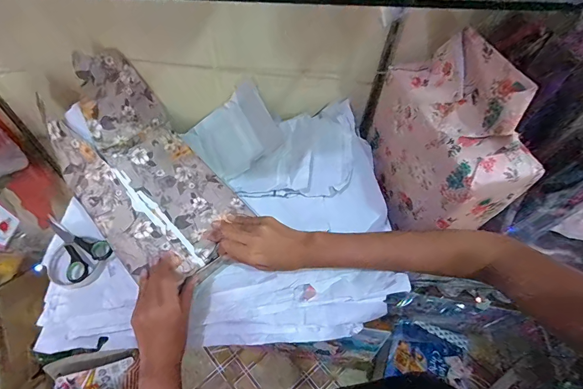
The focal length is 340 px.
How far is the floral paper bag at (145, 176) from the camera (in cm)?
47.3
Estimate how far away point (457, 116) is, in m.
0.397
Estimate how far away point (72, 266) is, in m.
0.518
